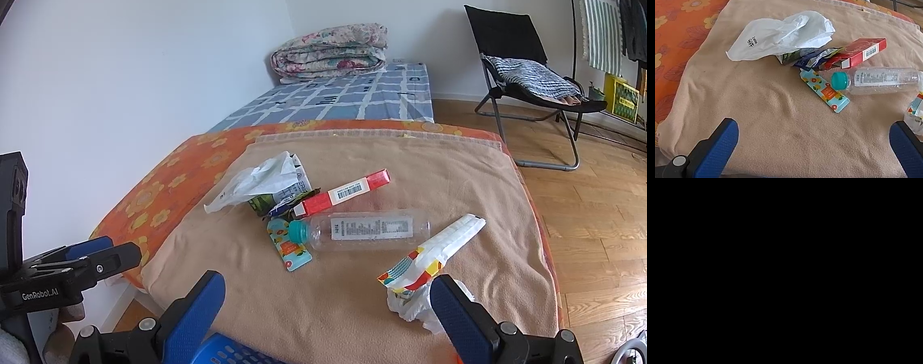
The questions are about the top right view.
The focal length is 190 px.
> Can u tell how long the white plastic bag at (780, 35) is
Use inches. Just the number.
7.6
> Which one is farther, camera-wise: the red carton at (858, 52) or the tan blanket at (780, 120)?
red carton
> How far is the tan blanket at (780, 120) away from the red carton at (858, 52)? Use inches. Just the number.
7.2
